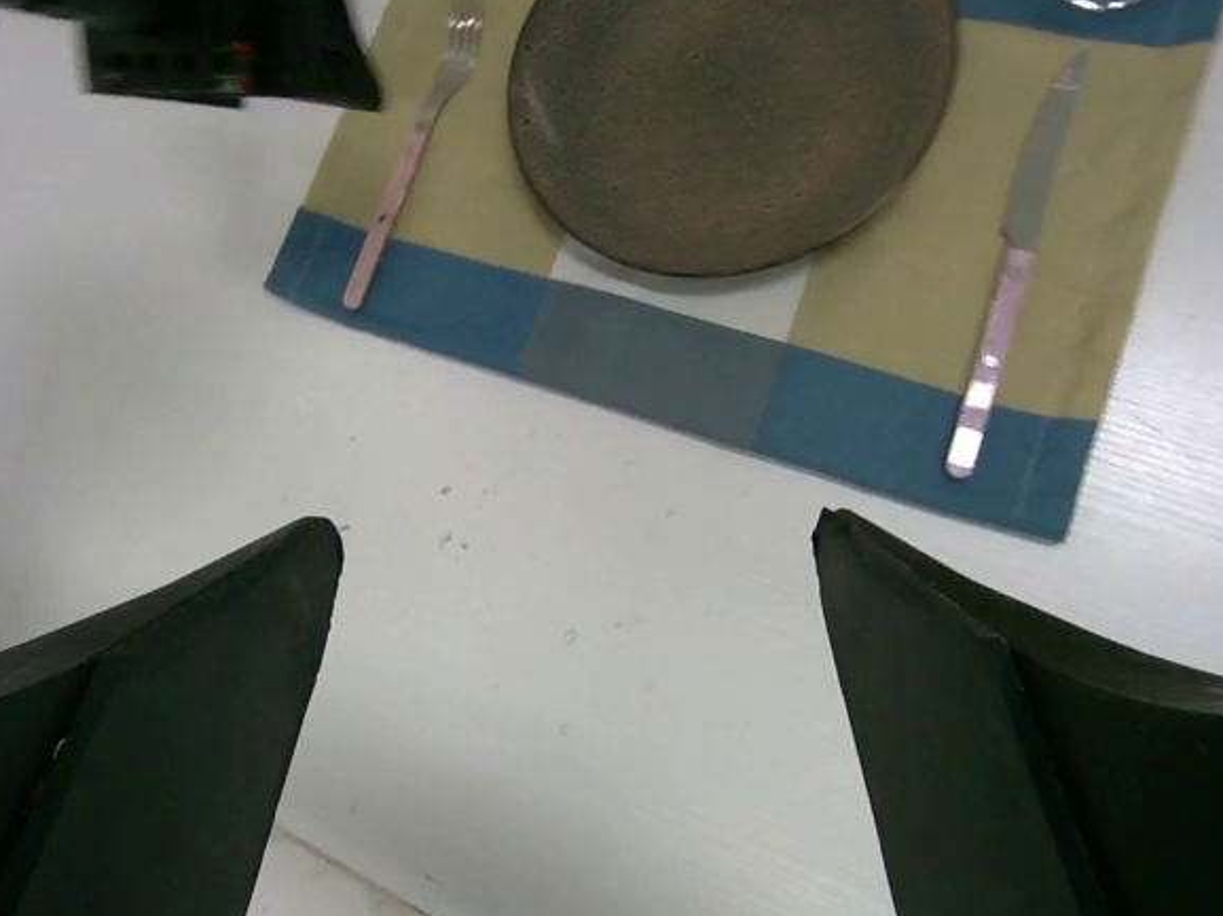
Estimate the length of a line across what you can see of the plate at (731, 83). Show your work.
Real size ≈ 23.8 cm
Edge pixels: (508, 93), (948, 93)
Size in the image = 948 - 508 = 440 px
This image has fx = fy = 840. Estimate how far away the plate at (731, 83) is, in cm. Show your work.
Distance = focal length · real size / size in the image = 840 · 23.8 / 440 = 45.4 cm
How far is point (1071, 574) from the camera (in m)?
0.375
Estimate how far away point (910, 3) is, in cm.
42.8
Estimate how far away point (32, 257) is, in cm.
59.6
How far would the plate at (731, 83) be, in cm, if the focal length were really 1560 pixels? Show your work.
Distance = focal length · real size / size in the image = 1560 · 23.8 / 440 = 84.4 cm
